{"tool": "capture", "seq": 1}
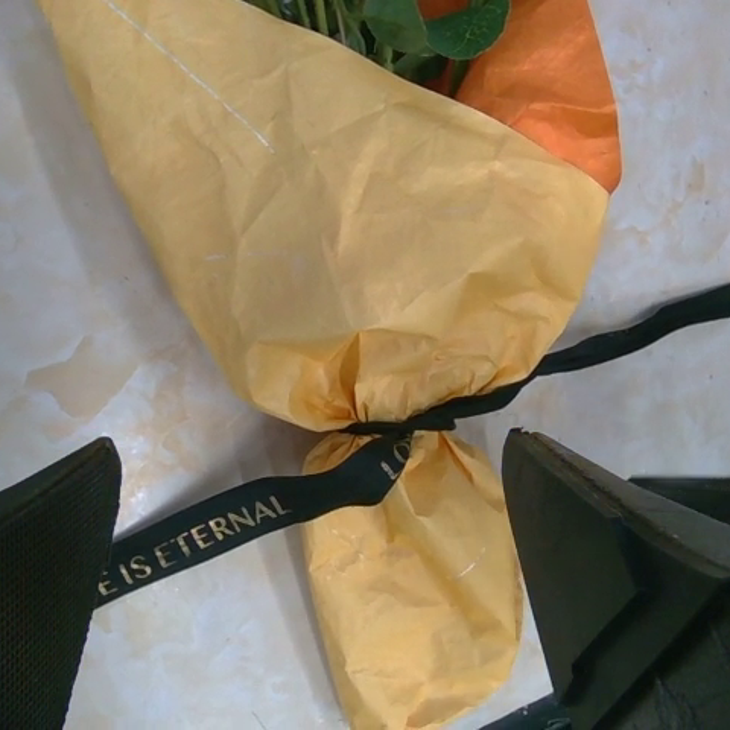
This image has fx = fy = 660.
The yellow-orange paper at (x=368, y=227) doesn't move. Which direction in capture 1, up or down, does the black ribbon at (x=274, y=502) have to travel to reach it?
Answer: up
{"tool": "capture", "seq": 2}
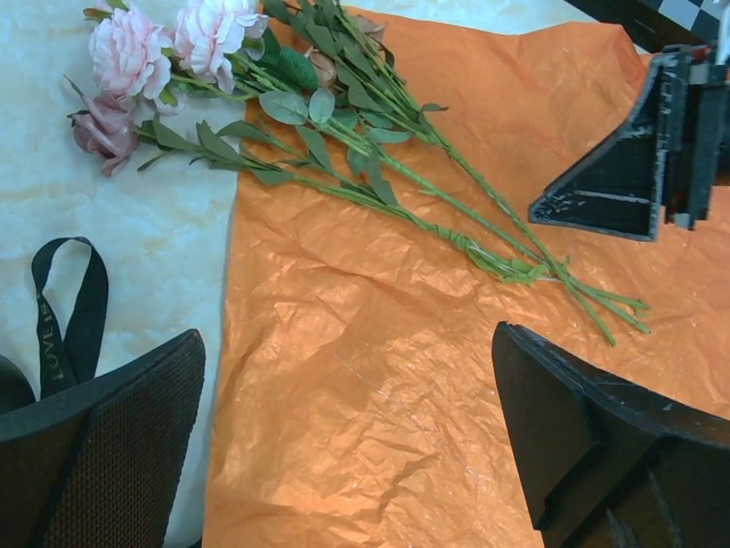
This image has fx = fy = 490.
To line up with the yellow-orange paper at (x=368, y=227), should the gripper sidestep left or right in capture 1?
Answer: right
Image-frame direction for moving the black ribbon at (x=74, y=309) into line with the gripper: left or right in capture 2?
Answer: right
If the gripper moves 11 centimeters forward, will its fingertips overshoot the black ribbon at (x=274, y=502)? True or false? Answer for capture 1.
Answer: true
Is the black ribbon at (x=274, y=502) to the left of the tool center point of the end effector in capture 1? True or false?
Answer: true
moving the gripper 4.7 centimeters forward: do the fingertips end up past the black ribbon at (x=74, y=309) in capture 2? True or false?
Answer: false
